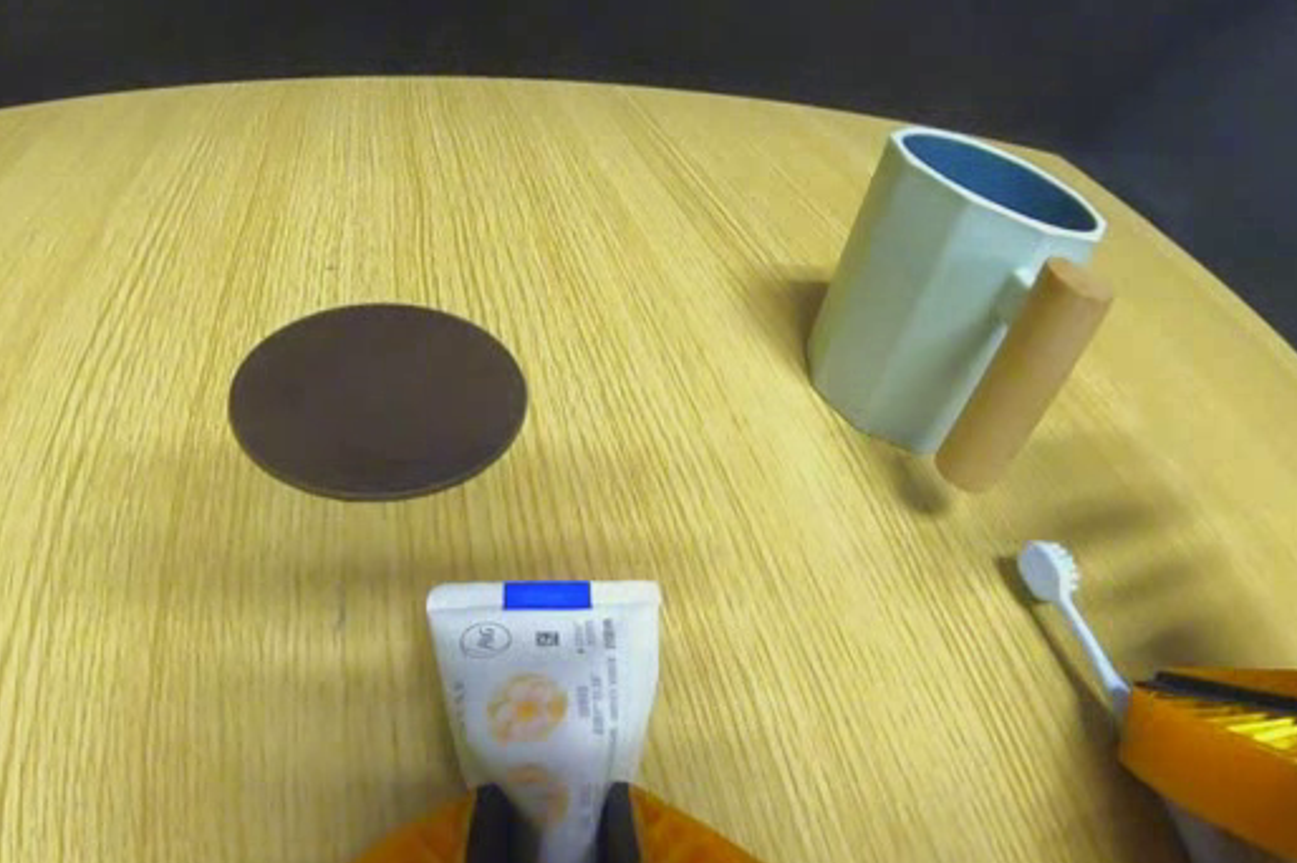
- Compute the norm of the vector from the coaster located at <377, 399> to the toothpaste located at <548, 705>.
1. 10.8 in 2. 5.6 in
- 2
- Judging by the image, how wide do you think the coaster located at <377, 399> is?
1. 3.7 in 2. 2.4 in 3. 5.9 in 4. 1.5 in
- 1
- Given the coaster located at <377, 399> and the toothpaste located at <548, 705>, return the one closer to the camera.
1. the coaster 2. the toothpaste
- 2
